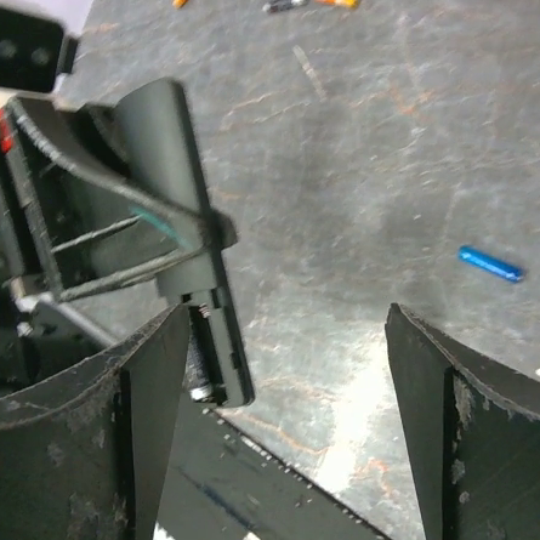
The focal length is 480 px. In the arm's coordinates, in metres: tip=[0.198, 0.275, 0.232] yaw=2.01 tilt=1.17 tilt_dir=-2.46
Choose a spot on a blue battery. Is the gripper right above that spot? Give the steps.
Blue battery: pixel (492, 263)
Where the gripper would land: (439, 343)
Gap right in the picture ~ 0.041 m
Gap up in the picture ~ 0.052 m
Picture right, in the arm's axes = (cos(yaw), sin(yaw)) = (cos(2.01), sin(2.01)) = (-0.425, 0.905)
Picture up, in the arm's axes = (-sin(yaw), cos(yaw)) = (-0.905, -0.425)
Move = gap right * picture right + gap up * picture up = 0.041 * (-0.425, 0.905) + 0.052 * (-0.905, -0.425) = (-0.064, 0.015) m
Goal = tip + move = (0.198, 0.275) + (-0.064, 0.015) = (0.134, 0.290) m
Length of the move = sqrt((-0.064)**2 + 0.015**2) = 0.066 m
Lined up (within 0.02 m)? 0.066 >= 0.02, so no
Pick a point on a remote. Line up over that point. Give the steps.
Remote: pixel (204, 318)
Where the gripper would land: (439, 343)
Gap right in the picture ~ -0.065 m
Gap up in the picture ~ 0.006 m
Picture right, in the arm's axes = (cos(yaw), sin(yaw)) = (cos(2.01), sin(2.01)) = (-0.425, 0.905)
Picture up, in the arm's axes = (-sin(yaw), cos(yaw)) = (-0.905, -0.425)
Move = gap right * picture right + gap up * picture up = -0.065 * (-0.425, 0.905) + 0.006 * (-0.905, -0.425) = (0.022, -0.061) m
Goal = tip + move = (0.198, 0.275) + (0.022, -0.061) = (0.220, 0.214) m
Length of the move = sqrt(0.022**2 + (-0.061)**2) = 0.065 m
Lined up before moving (within 0.02 m)? 0.065 >= 0.02, so no
